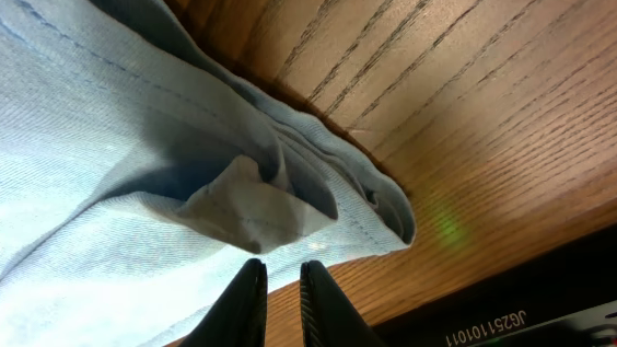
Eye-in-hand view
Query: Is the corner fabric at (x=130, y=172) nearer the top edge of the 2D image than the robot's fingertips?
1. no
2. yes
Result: 2.
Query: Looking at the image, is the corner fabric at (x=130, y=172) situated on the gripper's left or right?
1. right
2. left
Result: 2.
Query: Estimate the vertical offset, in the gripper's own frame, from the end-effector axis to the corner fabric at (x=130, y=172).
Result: up 0.017 meters
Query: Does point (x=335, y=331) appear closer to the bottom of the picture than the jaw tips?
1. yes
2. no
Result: 1.
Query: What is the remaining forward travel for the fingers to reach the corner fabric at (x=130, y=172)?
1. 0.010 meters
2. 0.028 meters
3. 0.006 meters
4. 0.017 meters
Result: 2.
